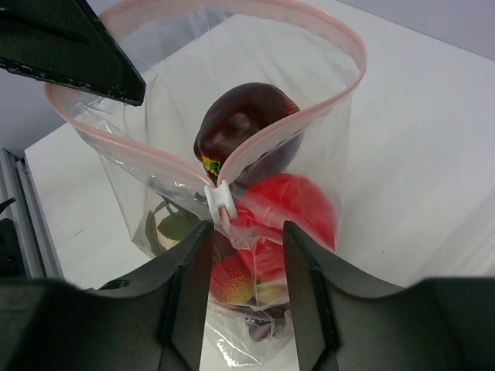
Suppose a laser rangefinder on the camera measures both. Which reflection returns sooner, the white slider at [218, 202] or the strawberry at [233, 280]? Answer in JSON.
=> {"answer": "the white slider"}
In top-left-origin pixel coordinates, is the y of the dark red apple at [244, 124] minus the y of the white slider at [218, 202] positive or negative? Answer in JSON.
=> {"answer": "negative"}
If this photo were rotated 90 degrees clockwise, would the white slider at [218, 202] end up above or below the red tomato at [298, 204]? Answer in JSON.
=> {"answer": "above"}
If the white slider at [218, 202] were moved slightly leftward in the frame, would it get farther from the red tomato at [298, 204] in the image? Answer in JSON.
=> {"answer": "yes"}
